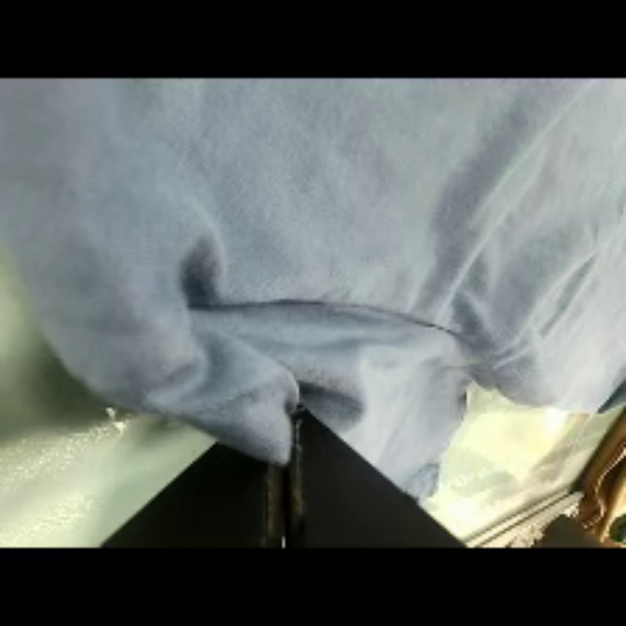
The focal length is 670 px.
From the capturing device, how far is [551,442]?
505mm

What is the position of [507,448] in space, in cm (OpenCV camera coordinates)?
(13.4, 7.8, 41.7)

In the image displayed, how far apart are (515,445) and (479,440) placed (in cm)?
8.1

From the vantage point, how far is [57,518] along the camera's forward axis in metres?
0.15

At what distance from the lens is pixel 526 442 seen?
446mm

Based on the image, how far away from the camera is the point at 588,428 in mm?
593

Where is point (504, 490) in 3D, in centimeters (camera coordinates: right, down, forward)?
(15.1, 11.8, 47.6)

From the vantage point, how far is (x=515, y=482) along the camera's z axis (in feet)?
1.60

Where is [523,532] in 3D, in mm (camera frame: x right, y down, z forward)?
(194, 175, 561)

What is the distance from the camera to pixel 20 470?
0.14 m

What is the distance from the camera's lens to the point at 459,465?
36.1cm

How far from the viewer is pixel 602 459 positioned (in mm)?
729

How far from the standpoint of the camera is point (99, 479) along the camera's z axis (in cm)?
15.6
